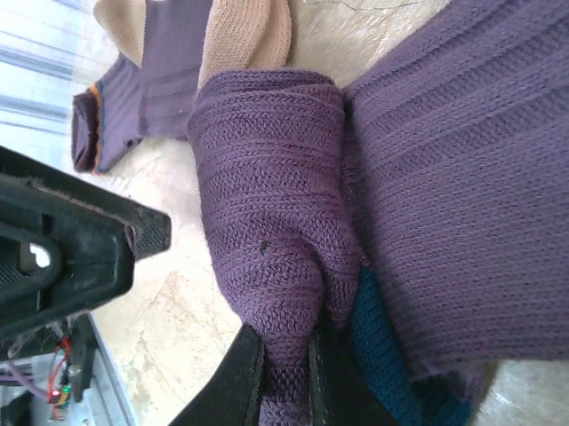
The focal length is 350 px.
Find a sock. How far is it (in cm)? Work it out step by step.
Position in the image: (250, 31)
Opposite edges: (204, 43), (290, 43)
Span in the image = 290 - 204 = 86 px
True span: about 3.1 cm
Depth = focal length * true span / span in the image = 350 * 3.1 / 86 = 12.6 cm
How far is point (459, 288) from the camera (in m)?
0.079
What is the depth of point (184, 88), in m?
0.180
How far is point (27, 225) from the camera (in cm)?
9.2
